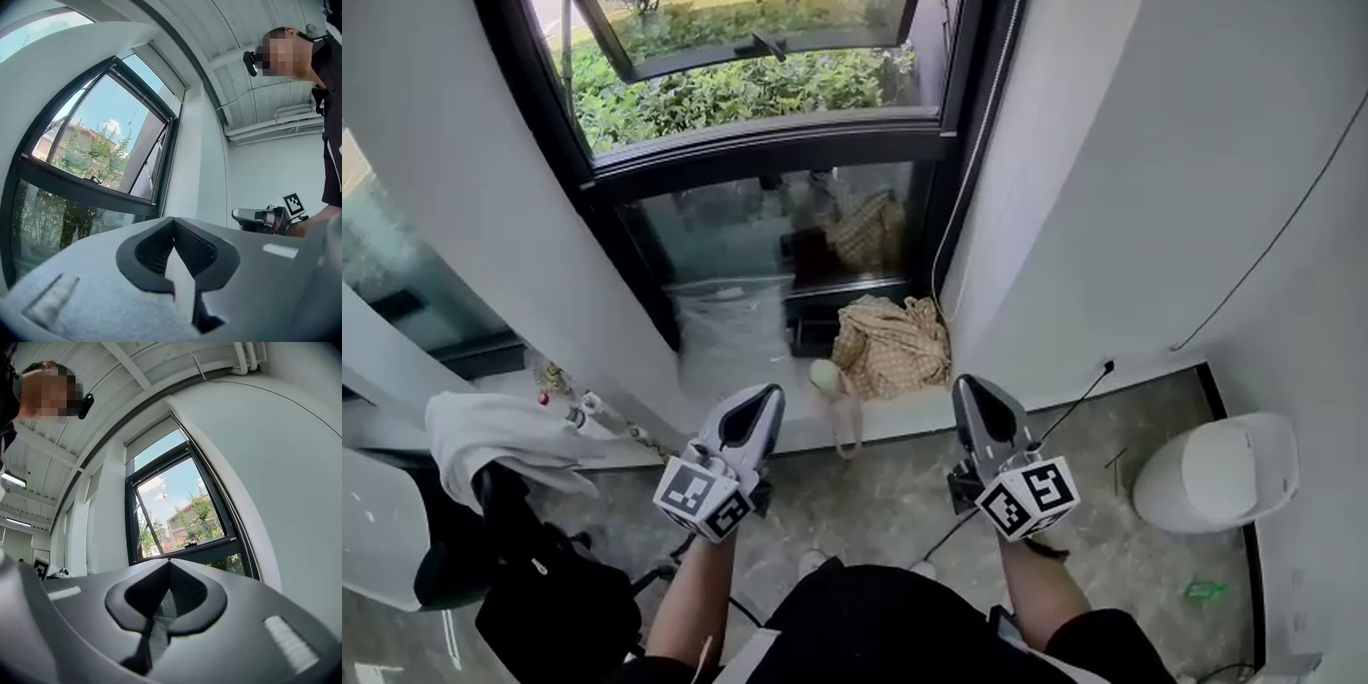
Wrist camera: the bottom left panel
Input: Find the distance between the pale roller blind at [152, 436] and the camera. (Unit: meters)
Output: It's about 0.954 m away.
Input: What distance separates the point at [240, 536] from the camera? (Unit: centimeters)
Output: 42.8 cm.
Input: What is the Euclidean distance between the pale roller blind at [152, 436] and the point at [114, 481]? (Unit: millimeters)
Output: Estimated: 658 mm.
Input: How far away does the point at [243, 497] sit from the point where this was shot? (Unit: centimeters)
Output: Somewhere near 30.3 cm.
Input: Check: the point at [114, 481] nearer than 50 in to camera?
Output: yes
